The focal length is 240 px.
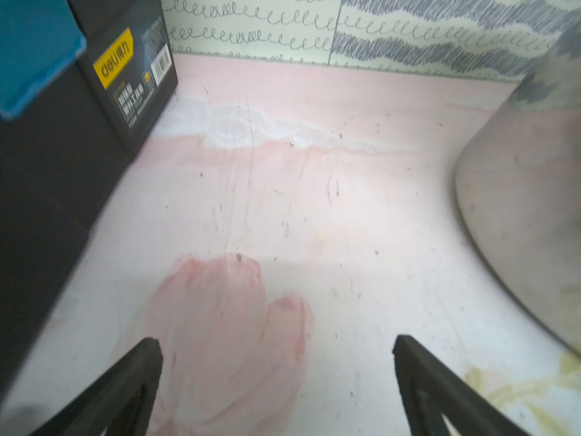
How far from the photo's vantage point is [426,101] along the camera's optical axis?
32.0 centimetres

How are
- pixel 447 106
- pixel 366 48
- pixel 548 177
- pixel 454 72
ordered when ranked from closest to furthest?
pixel 548 177
pixel 447 106
pixel 366 48
pixel 454 72

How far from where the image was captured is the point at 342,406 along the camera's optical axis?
144 mm

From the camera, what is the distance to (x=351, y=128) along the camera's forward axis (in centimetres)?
27.6

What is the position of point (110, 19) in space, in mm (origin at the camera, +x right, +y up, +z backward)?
(-123, 126, -156)

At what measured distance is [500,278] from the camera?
19.2 cm

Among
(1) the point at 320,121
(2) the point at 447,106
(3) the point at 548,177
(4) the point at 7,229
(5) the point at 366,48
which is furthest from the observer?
(5) the point at 366,48

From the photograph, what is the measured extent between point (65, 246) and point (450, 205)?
304mm

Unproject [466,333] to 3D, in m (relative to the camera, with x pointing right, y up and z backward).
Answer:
(0.118, -0.073, -0.174)

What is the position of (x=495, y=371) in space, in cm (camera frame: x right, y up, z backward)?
(12.8, -9.1, -16.4)

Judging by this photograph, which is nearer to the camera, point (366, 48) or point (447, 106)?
point (447, 106)

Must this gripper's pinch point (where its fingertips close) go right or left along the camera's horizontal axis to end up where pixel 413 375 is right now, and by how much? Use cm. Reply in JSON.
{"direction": "right", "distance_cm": 4.7}

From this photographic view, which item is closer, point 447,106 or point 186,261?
point 186,261

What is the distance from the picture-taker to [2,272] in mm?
111

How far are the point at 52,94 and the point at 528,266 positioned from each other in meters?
0.304

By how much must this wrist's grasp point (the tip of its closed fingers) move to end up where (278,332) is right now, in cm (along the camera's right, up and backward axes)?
(-0.3, -2.1, -6.3)

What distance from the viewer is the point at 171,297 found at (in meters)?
0.162

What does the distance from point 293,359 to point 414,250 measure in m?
0.124

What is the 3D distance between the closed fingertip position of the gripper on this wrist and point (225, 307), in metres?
0.077

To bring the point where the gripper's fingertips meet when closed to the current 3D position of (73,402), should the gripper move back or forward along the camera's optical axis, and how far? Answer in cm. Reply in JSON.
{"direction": "back", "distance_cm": 3.4}

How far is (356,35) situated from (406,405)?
40.3cm

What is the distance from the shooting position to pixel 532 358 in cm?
17.1

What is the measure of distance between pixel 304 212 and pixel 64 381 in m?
0.183

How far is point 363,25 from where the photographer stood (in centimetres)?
33.9

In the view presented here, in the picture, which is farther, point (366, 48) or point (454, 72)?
point (454, 72)

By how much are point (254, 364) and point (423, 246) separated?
155 millimetres

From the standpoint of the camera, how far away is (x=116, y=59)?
17.0 centimetres
